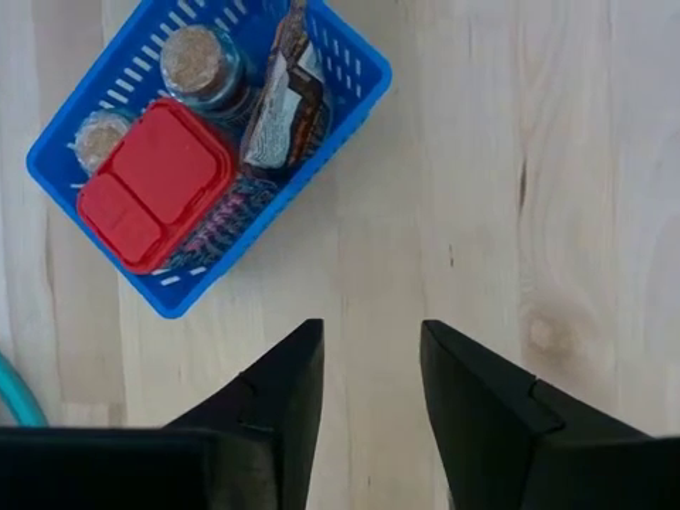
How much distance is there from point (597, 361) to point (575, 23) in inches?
6.79

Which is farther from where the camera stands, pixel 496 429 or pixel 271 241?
pixel 271 241

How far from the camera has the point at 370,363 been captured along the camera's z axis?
25.7cm

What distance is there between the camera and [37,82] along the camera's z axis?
28.6cm

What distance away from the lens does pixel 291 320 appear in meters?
0.26

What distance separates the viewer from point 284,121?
0.20 meters

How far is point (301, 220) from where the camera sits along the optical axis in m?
0.26

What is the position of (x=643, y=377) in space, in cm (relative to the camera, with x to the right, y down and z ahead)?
(15.4, 6.2, 23.4)

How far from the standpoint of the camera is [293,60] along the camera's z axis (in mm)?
194

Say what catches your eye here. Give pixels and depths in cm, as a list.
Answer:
- red-lidded box (155,184): 18.2 cm
- blue basket (339,78): 23.3 cm
- bare table (580,213): 23.6 cm

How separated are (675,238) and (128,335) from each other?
30.9 cm

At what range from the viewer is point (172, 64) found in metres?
0.20

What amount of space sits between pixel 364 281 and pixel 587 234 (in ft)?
0.38

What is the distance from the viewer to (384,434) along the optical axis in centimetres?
25.6

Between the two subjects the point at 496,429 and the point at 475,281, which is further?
the point at 475,281

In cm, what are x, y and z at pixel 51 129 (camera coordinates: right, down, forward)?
(-14.1, -6.1, 22.0)

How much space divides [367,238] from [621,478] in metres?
0.21

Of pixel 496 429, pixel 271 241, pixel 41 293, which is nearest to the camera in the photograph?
pixel 496 429
